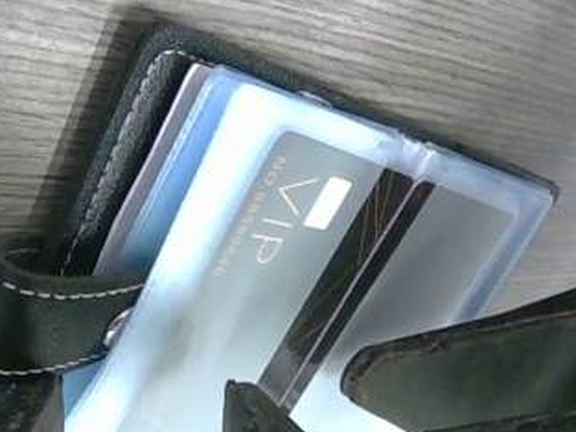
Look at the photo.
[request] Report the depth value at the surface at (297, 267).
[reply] 17.0 cm
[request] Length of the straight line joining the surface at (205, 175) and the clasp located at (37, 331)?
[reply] 4.0 cm
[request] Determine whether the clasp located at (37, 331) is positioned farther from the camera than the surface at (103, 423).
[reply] No
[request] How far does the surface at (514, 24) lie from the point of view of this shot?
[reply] 19.7 cm
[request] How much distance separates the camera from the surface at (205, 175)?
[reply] 14.0 cm
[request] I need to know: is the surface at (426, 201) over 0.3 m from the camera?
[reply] No
